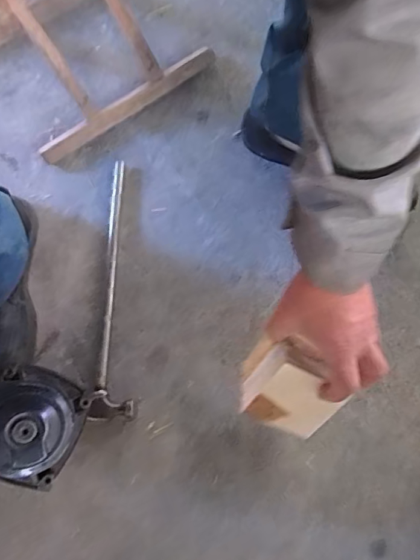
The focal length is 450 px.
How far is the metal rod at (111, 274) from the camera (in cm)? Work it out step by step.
Edge pixels: (119, 160), (101, 390)
True size ≈ 32.8 cm
Size in the image = √((119 - 101)² + (390 - 160)²) = 231 px
Depth = focal length × true size / size in the image = 450 × 32.8 / 231 = 63.9 cm
